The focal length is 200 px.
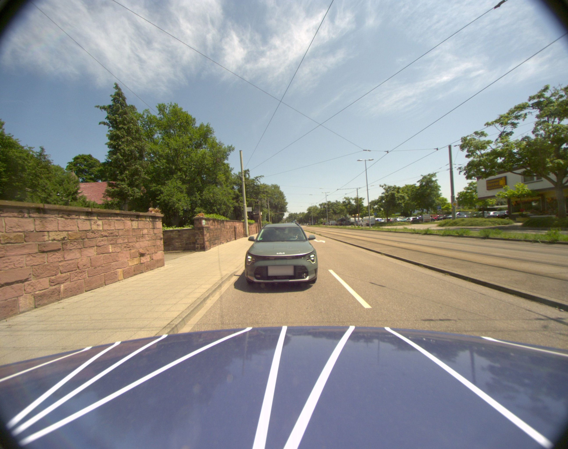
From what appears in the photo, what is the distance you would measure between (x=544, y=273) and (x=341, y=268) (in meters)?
5.11

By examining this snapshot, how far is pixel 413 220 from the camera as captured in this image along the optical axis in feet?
140

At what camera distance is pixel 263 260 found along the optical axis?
444 centimetres

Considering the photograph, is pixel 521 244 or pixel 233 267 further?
pixel 521 244

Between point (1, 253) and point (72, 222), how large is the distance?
49.3 inches

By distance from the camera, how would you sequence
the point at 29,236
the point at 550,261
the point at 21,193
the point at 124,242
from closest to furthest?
1. the point at 29,236
2. the point at 124,242
3. the point at 550,261
4. the point at 21,193

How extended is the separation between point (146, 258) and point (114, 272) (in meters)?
1.24

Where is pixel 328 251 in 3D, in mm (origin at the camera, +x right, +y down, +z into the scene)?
(2584, 1443, 11775)

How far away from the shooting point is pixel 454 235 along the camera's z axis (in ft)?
43.9

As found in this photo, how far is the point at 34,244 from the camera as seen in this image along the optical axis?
12.2 ft

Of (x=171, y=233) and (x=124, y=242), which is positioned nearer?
(x=124, y=242)

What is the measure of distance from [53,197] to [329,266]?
25427mm

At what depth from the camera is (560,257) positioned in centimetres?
681

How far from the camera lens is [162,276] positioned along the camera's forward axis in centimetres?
650

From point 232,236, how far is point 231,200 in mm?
14633

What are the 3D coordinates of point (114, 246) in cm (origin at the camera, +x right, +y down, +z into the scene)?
(-466, 54, 543)

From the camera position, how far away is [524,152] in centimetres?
1552

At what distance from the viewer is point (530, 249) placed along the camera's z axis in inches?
332

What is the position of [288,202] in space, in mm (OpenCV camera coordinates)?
(1210, -9279, 76511)

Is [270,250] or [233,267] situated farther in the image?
[233,267]

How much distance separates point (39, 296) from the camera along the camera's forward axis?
372 cm

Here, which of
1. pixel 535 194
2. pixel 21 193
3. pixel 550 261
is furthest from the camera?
pixel 21 193

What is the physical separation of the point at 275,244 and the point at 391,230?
1862 cm
